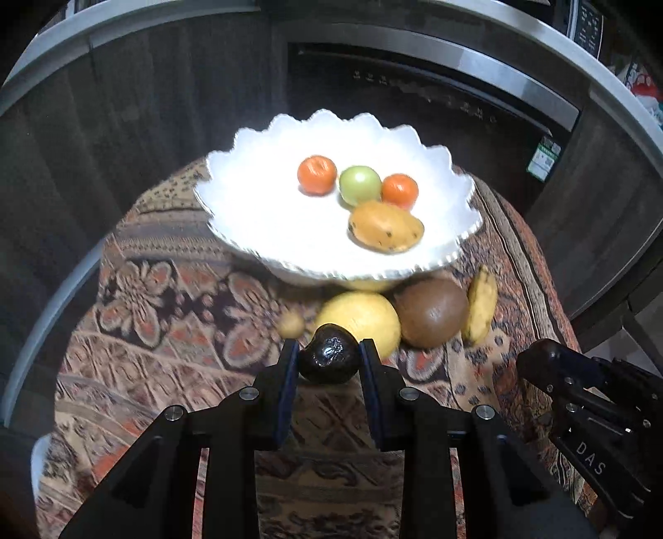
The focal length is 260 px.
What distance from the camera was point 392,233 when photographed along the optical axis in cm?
22.2

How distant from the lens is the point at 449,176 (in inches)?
10.08

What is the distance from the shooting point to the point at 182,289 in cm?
21.2

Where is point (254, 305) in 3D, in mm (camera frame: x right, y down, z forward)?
(-62, 20, 210)

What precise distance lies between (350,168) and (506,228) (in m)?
0.241

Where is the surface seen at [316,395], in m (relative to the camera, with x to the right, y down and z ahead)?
(-0.009, 0.083, 0.174)

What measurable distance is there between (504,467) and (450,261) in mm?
149

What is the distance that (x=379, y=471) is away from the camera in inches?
5.56

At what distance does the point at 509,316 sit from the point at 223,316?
27.9 centimetres

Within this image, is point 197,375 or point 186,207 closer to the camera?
point 197,375

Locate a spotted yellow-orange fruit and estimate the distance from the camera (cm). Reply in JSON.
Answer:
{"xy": [386, 227], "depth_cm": 22.2}

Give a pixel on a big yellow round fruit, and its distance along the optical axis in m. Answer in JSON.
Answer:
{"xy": [361, 317], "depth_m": 0.160}

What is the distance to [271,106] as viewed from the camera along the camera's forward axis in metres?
0.512

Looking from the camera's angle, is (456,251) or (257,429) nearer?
(257,429)

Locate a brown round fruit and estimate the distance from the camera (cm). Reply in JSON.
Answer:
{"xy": [433, 311], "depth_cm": 17.5}

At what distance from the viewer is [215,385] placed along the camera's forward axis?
0.558 feet

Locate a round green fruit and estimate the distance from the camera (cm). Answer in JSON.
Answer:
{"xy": [359, 185], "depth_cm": 25.1}

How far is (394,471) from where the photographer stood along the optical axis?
0.140m

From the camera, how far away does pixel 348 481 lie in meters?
0.136

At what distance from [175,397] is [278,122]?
336mm

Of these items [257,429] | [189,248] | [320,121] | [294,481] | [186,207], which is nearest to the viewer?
[257,429]

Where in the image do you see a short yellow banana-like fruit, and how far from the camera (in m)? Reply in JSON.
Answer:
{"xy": [481, 305], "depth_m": 0.199}
